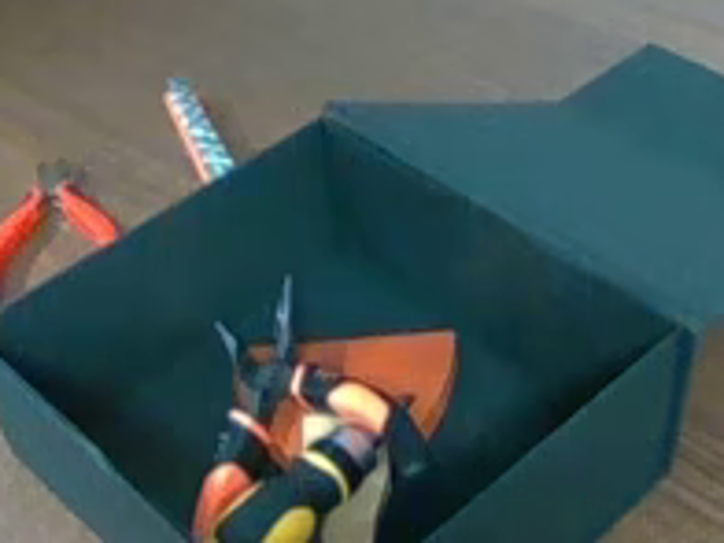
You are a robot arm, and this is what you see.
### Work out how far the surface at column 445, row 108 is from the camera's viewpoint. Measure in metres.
Its depth is about 0.577 m.

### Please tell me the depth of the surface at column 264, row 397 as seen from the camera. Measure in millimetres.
Somewhere near 488 mm.

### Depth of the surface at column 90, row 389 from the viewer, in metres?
Somewhere near 0.504 m.

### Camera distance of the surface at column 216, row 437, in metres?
Its depth is about 0.502 m.

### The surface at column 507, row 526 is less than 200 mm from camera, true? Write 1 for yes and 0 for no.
0

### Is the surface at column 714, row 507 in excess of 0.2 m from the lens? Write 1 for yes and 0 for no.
1

